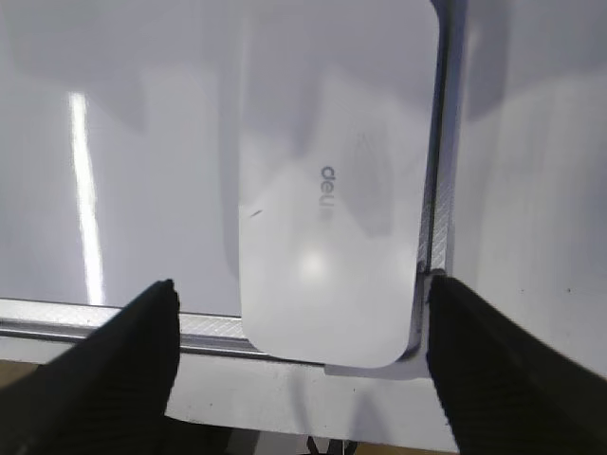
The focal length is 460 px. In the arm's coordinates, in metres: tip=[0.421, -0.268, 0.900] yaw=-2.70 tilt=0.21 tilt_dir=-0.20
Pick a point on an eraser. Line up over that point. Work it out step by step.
Eraser: pixel (332, 181)
Spot straight below the gripper: (319, 248)
Gap right in the image ~ 0.004 m
Gap up in the image ~ 0.024 m
Image right, in the arm's axes = (cos(yaw), sin(yaw)) = (cos(-2.70), sin(-2.70)) = (-0.904, -0.427)
Image up, in the arm's axes = (-sin(yaw), cos(yaw)) = (0.427, -0.904)
Move = gap right * image right + gap up * image up = 0.004 * (-0.904, -0.427) + 0.024 * (0.427, -0.904) = (0.007, -0.023) m
New position = tip + move = (0.421, -0.268) + (0.007, -0.023) = (0.428, -0.291) m
Length of the move = sqrt(0.007**2 + (-0.023)**2) = 0.024 m
Lined up before moving (within 0.02 m)? 0.024 >= 0.02, so no
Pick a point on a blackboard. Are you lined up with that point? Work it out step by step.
Blackboard: pixel (124, 142)
Spot straight below the gripper: (319, 248)
Gap right in the image ~ -0.089 m
Gap up in the image ~ 0.029 m
Image right, in the arm's axes = (cos(yaw), sin(yaw)) = (cos(-2.70), sin(-2.70)) = (-0.904, -0.427)
Image up, in the arm's axes = (-sin(yaw), cos(yaw)) = (0.427, -0.904)
Move = gap right * image right + gap up * image up = -0.089 * (-0.904, -0.427) + 0.029 * (0.427, -0.904) = (0.093, 0.012) m
New position = tip + move = (0.421, -0.268) + (0.093, 0.012) = (0.514, -0.256) m
Length of the move = sqrt(0.093**2 + 0.012**2) = 0.094 m
Lined up (within 0.02 m)? 0.094 >= 0.02, so no
